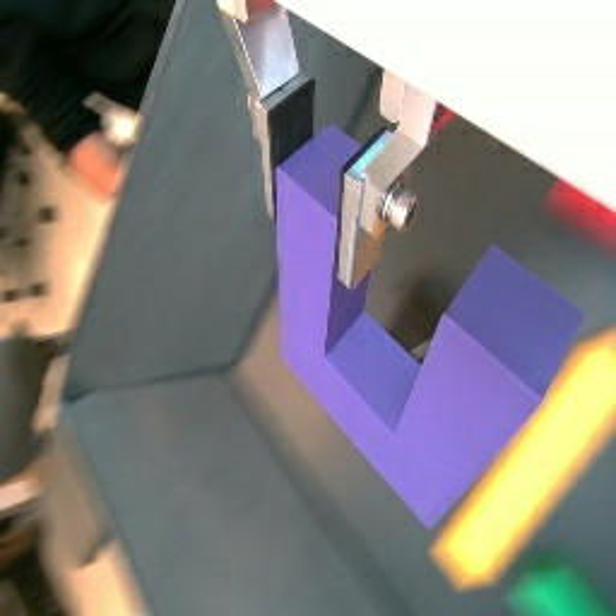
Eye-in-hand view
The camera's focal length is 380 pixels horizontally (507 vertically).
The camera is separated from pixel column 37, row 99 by 70cm.
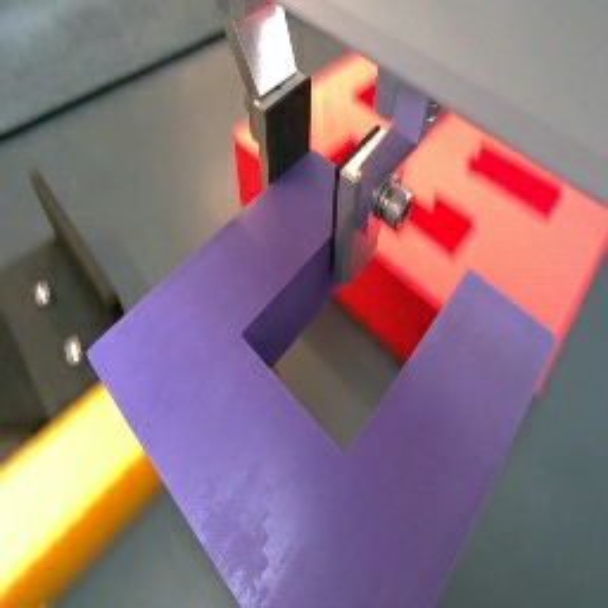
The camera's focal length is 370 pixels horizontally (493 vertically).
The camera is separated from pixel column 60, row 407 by 22cm.
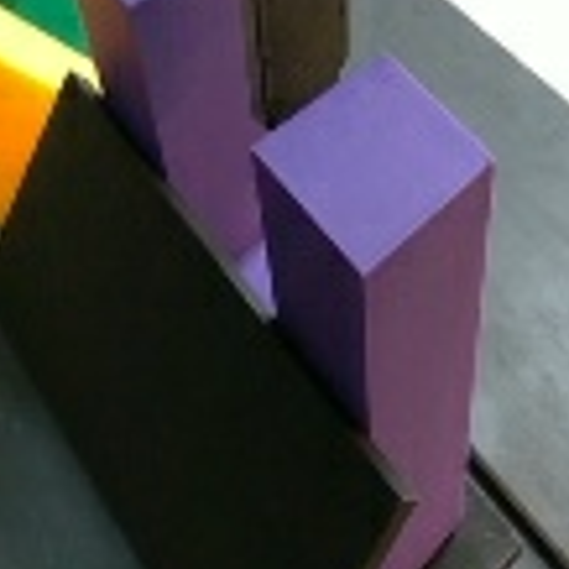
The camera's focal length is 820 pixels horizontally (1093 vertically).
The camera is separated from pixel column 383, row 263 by 13cm.
